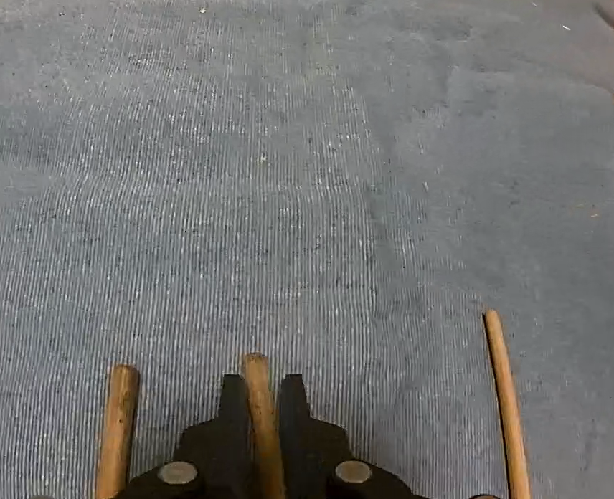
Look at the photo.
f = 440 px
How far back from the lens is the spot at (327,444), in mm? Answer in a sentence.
The z-distance from the camera to the spot at (327,444) is 87 mm.
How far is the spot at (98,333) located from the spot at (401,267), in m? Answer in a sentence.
The Euclidean distance from the spot at (98,333) to the spot at (401,267) measures 0.101 m.
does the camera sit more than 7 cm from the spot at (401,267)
yes
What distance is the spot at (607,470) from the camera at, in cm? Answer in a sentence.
The distance between the lens and the spot at (607,470) is 13.9 cm.
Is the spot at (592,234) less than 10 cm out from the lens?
no
